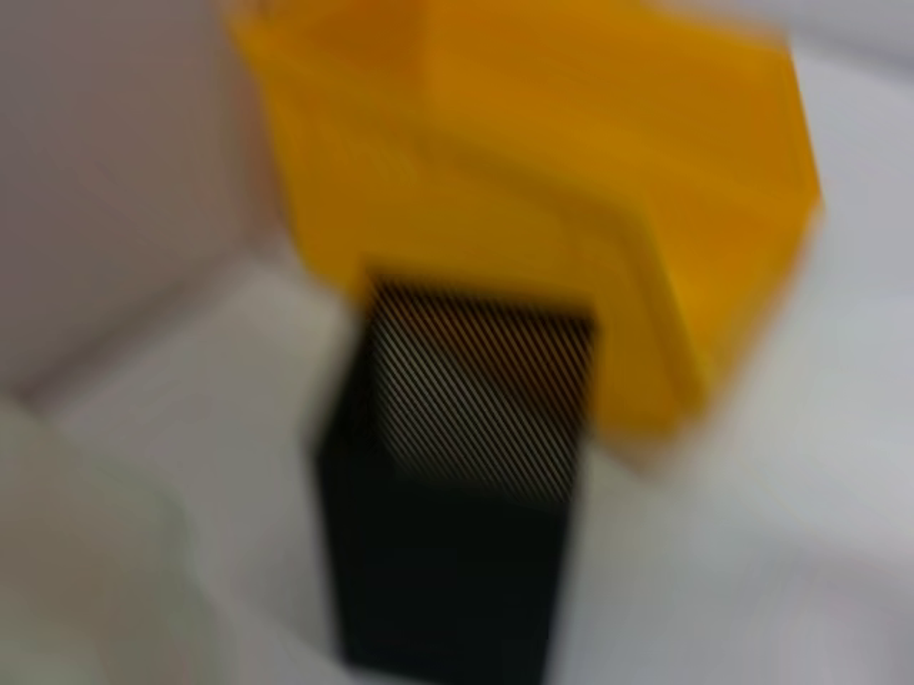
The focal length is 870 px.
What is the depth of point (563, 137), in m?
0.446
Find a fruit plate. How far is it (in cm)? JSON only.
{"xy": [86, 571], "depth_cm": 29.2}
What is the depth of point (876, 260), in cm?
46.9
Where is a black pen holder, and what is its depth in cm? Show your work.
Position in the image: (457, 500)
Endpoints: (318, 467), (571, 508)
Apparent size = √((571 − 318)² + (508 − 467)²) = 256 px
True size ≈ 6.6 cm
Distance from the camera = focal length × true size / apparent size = 870 × 6.6 / 256 = 22.4 cm
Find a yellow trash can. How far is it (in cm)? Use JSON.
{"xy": [543, 186], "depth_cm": 30.7}
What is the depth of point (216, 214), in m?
0.415
